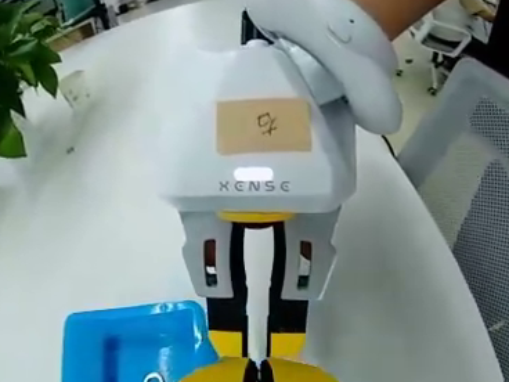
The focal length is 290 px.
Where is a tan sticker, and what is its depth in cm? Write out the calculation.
Location: (252, 125)
Edges: (218, 127), (309, 124)
Span in pixels = sqrt((309 - 218)^2 + (127 - 124)^2) = 91 px
Actual span ≈ 2.5 cm
Depth = focal length * actual span / span in pixels = 290 * 2.5 / 91 = 8.0 cm
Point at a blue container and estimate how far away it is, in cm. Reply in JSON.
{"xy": [129, 356], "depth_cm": 22.4}
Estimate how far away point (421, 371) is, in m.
0.192
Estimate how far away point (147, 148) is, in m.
0.397
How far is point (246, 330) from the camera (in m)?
0.168
